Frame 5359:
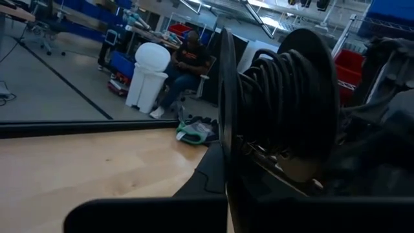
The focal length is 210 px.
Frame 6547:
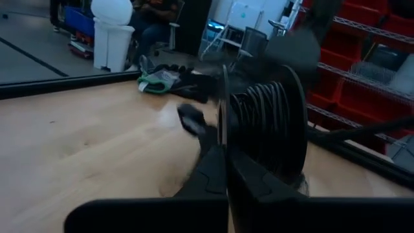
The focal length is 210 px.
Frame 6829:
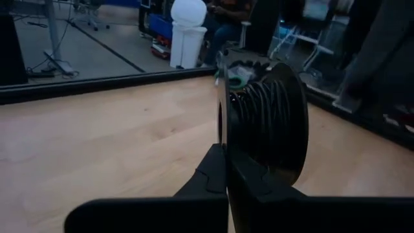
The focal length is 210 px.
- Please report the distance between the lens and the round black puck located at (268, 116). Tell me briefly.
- The round black puck located at (268, 116) sits about 0.12 m away.
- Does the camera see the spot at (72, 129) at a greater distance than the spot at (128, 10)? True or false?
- False.
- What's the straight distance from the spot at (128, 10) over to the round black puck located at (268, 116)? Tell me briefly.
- roughly 4.98 m
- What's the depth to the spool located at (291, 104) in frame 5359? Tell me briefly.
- 0.10 m.
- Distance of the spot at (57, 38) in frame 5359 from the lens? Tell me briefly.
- The depth is 3.82 m.
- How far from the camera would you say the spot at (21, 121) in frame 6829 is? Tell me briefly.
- Estimated at 0.26 m.
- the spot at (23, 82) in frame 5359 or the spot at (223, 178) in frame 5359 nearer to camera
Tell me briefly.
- The spot at (223, 178) in frame 5359 is nearer.
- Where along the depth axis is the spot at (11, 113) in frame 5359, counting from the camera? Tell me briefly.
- About 1.68 m.
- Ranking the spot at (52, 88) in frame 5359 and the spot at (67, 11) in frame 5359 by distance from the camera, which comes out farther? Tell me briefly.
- Farther: the spot at (67, 11) in frame 5359
